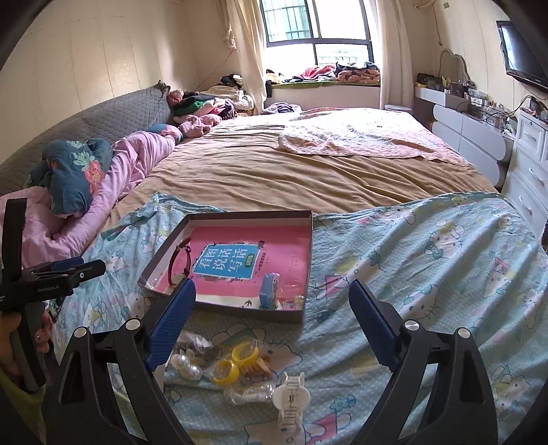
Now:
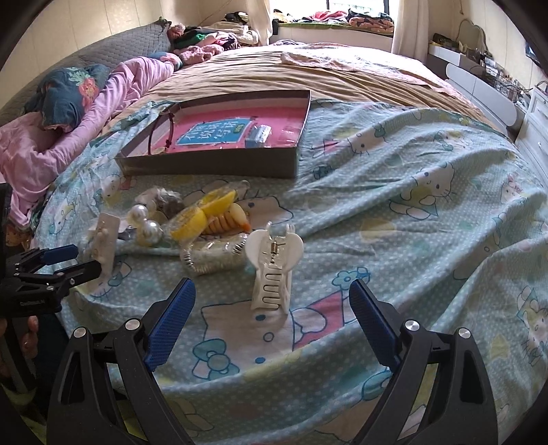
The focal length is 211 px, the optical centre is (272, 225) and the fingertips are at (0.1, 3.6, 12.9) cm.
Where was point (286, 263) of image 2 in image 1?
[299, 406]
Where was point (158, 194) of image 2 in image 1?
[195, 345]
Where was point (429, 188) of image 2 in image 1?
[414, 312]
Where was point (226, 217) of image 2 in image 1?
[253, 365]
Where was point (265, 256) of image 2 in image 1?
[285, 403]
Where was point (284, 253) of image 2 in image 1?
[298, 401]
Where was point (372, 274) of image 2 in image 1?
[357, 399]
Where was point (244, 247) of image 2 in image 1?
[271, 399]
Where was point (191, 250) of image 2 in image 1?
[232, 394]
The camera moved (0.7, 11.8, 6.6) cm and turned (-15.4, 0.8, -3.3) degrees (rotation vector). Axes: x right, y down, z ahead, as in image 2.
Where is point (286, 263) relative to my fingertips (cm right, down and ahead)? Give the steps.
Same point in image 1: (299, 406)
Lens distortion: too large to triangulate
Depth ≈ 13.6 cm
Right of the camera = (x - centre x) · depth / focal length = (286 - 272) · 13.6 / 211 = 0.9 cm
Down from the camera = (y - centre y) · depth / focal length = (263 - 225) · 13.6 / 211 = 2.4 cm
From the fingertips = (right, down, depth) - fingertips = (0.9, 2.4, 13.6) - (0.1, 3.6, 12.9) = (0.8, -1.2, 0.7) cm
Between the fingers? maybe
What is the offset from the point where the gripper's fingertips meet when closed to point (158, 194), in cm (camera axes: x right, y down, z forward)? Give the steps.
Same point in image 1: (195, 345)
Lens distortion: too large to triangulate
Depth ≈ 19.9 cm
Right of the camera ≈ -12.1 cm
Down from the camera ≈ -3.2 cm
From the fingertips = (right, down, depth) - fingertips = (-12.1, -3.2, 19.9) - (0.1, 3.6, 12.9) = (-12.2, -6.8, 7.0) cm
Between the fingers? no
